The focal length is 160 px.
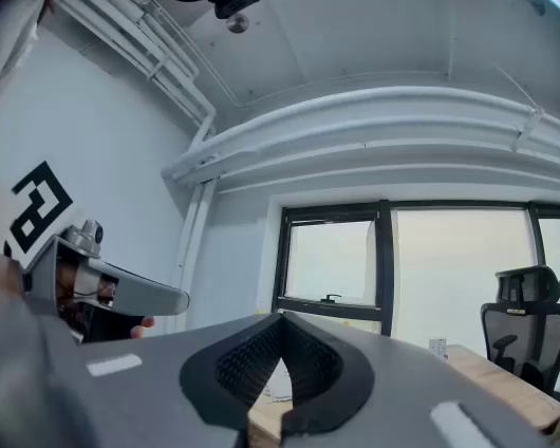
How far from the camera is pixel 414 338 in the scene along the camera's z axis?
768mm

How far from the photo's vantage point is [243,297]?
1.171 m

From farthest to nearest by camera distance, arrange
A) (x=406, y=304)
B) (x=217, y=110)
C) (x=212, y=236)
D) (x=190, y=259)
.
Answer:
(x=217, y=110), (x=212, y=236), (x=190, y=259), (x=406, y=304)

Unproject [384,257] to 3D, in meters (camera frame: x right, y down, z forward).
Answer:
(0.765, 0.237, 1.029)

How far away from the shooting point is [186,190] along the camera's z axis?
5.812 ft

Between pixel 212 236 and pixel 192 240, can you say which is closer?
pixel 192 240

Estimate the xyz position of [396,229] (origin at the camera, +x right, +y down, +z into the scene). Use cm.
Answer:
(92.0, 3.5, 108.8)

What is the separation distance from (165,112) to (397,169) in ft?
7.887

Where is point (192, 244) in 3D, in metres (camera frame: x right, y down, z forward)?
(-0.793, 0.180, 1.339)

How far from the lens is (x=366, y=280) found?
1.120 meters

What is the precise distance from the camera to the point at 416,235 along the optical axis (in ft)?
3.310

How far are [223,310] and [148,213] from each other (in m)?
1.195

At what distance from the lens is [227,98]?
5.442 ft

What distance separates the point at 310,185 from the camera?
1.220 m

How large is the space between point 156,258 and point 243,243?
969 millimetres

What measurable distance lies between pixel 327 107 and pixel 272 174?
786 millimetres

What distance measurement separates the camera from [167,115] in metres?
1.467

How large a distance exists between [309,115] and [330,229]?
91.4cm

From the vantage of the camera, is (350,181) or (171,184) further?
(171,184)

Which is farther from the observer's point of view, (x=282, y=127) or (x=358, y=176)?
(x=358, y=176)

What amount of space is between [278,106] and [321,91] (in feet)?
1.655

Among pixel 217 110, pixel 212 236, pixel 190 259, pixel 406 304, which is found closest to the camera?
pixel 406 304

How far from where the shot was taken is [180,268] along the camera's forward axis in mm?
1297
